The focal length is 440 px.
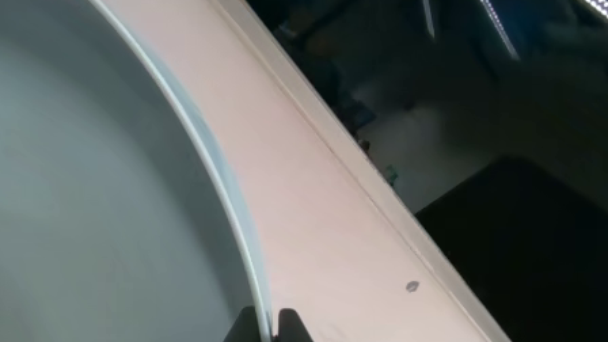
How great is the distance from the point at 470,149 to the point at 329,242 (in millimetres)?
217

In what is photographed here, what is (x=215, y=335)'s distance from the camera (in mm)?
101

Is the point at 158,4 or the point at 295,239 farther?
the point at 295,239

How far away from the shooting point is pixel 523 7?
517 millimetres

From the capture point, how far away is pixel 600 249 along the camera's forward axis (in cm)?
63.4

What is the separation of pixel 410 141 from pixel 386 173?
0.165 feet

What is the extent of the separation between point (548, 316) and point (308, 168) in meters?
0.428

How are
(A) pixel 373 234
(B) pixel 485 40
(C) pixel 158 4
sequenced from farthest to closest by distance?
(A) pixel 373 234 > (B) pixel 485 40 > (C) pixel 158 4

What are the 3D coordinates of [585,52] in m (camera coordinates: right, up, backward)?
(0.327, 0.139, -0.538)

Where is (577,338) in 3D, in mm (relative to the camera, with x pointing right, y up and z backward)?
(406, -250, -688)

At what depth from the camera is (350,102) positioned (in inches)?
21.54

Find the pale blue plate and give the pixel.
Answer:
(15,197)

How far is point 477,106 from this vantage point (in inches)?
21.96

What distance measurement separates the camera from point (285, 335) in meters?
0.077

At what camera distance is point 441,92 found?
55.1 centimetres

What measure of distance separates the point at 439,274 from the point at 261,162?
1.010 feet

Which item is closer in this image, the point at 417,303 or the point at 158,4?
the point at 158,4

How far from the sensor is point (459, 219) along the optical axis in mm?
610
